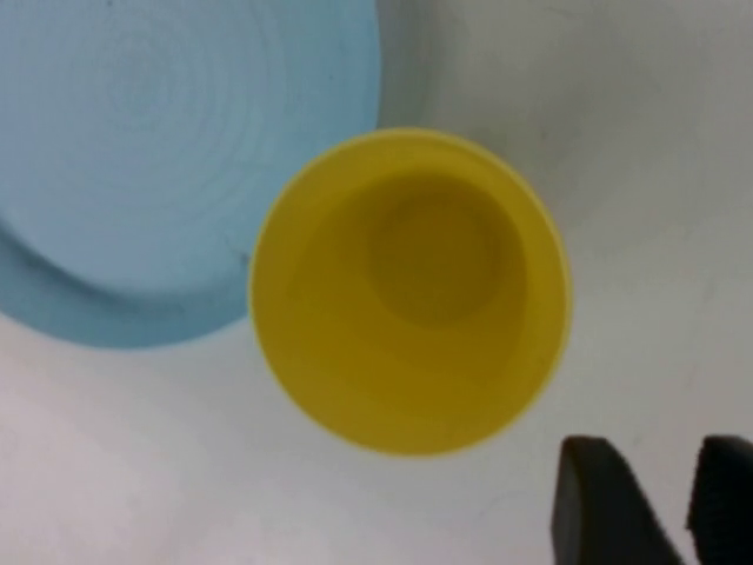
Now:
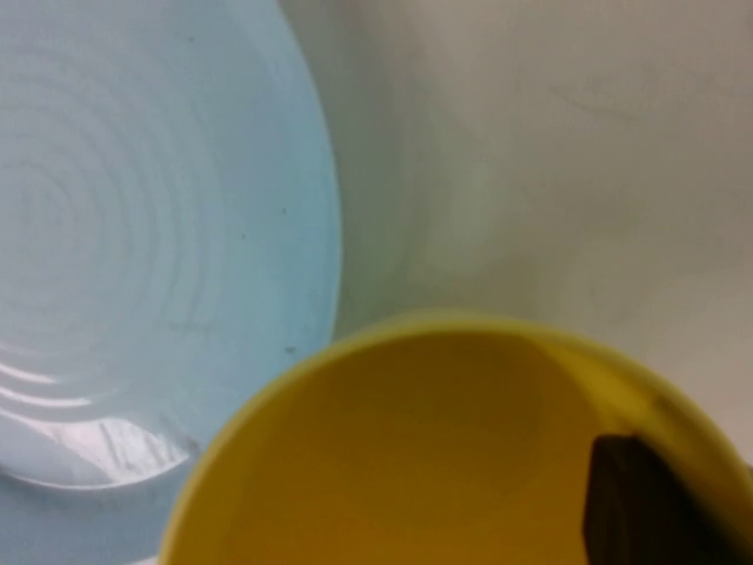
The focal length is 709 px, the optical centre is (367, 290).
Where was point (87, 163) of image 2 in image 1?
[181, 35]
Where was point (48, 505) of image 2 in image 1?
[124, 308]
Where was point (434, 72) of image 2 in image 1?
out of view
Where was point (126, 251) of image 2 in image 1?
[205, 105]
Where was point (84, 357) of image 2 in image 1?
[163, 189]
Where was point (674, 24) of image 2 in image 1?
out of view
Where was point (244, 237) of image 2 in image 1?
[299, 95]
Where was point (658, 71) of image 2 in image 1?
out of view
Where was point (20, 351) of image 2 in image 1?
[111, 184]
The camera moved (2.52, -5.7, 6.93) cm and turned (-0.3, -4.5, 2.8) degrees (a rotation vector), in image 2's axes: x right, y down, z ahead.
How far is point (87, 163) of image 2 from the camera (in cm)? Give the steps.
In image 1: (181, 35)
Lens distortion: small
Without the rotation = (181, 35) rotated by (0.3, 4.5, -2.8) degrees = (227, 43)
Parallax in x = 227 - 87 = 140 px
Pixels from centre = 227 - 367 = -140 px
Depth = (focal length * move right - pixels from centre * move ahead) / parallax = (709 * 2.52 - (-140) * 6.93) / 140 = (1786.68 - (-970.2)) / 140 = 2756.88 / 140 = 19.7 cm
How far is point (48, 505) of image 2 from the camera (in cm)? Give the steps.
In image 1: (124, 308)
Lens distortion: small
Without the rotation = (124, 308) rotated by (0.3, 4.5, -2.8) degrees = (186, 314)
Parallax in y = 314 - 505 = -191 px
Pixels from centre = 314 - 290 = 24 px
Depth = (focal length * move down - pixels from centre * move ahead) / parallax = (709 * (-5.7) - 24 * 6.93) / (-191) = (-4041.3 - 166.32) / (-191) = -4207.62 / (-191) = 22.0 cm
